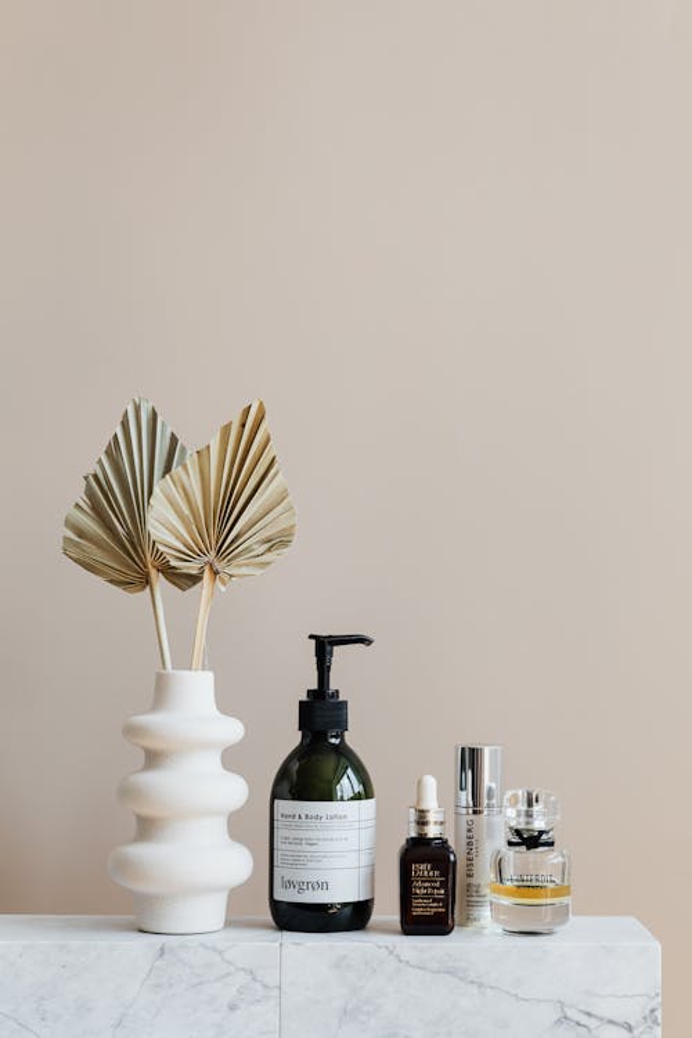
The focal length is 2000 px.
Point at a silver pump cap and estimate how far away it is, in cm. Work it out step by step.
Pixel: (479, 778)
Edges: (478, 810), (479, 746)
Size in the image = sqrt((479 - 478)^2 + (810 - 746)^2) = 64 px
Physical size ≈ 4.2 cm
Distance = focal length * physical size / size in the image = 2000 * 4.2 / 64 = 131.2 cm
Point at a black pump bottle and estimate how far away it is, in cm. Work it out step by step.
Pixel: (321, 817)
Edges: (319, 930), (327, 634)
Size in the image = sqrt((327 - 319)^2 + (930 - 634)^2) = 296 px
Physical size ≈ 19.0 cm
Distance = focal length * physical size / size in the image = 2000 * 19.0 / 296 = 128.4 cm
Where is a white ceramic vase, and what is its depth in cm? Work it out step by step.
Pixel: (183, 808)
Edges: (180, 933), (186, 670)
Size in the image = sqrt((186 - 180)^2 + (933 - 670)^2) = 263 px
Physical size ≈ 16.7 cm
Distance = focal length * physical size / size in the image = 2000 * 16.7 / 263 = 127.0 cm
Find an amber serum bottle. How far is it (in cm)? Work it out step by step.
Pixel: (426, 868)
Edges: (426, 775), (429, 934)
Size in the image = sqrt((429 - 426)^2 + (934 - 775)^2) = 159 px
Physical size ≈ 10.1 cm
Distance = focal length * physical size / size in the image = 2000 * 10.1 / 159 = 127.0 cm
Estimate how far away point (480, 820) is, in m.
1.318
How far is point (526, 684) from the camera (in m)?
1.444
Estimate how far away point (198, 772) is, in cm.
127.9
